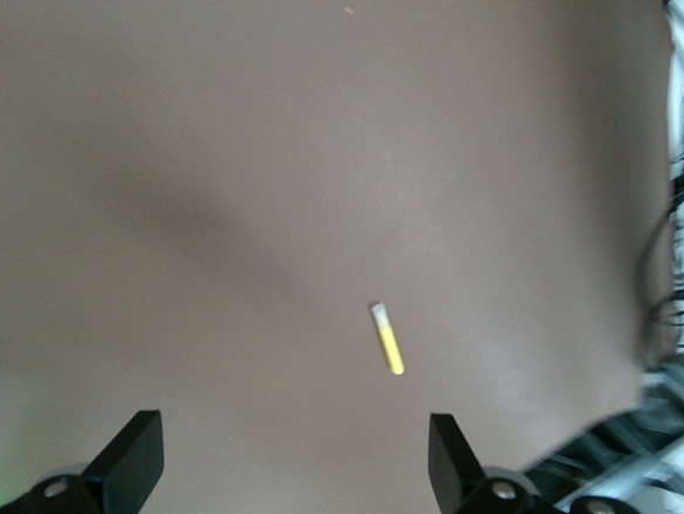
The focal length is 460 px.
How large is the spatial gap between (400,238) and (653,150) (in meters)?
0.357

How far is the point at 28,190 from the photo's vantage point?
358mm

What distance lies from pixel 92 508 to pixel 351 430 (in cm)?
61.7

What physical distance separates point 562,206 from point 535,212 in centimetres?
4.1

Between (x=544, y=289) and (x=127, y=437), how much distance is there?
0.637m

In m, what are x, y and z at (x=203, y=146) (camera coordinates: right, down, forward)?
(-0.120, -0.095, 0.389)

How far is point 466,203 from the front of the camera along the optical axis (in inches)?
20.67

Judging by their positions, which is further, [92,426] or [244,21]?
[92,426]

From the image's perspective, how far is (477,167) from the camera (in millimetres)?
504

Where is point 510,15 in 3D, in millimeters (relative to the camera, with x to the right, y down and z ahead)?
(156, -224, 424)

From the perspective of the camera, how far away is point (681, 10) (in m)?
0.480

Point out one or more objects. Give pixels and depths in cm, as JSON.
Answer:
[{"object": "yellow pen", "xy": [389, 337], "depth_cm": 59.7}]

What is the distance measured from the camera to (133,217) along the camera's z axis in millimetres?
399

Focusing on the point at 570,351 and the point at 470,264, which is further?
the point at 570,351

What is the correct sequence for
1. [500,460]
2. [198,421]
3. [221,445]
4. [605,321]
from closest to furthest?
1. [198,421]
2. [221,445]
3. [605,321]
4. [500,460]

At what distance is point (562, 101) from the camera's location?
1.629 feet

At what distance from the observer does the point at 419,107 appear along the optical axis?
441 mm

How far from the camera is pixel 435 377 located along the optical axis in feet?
2.236
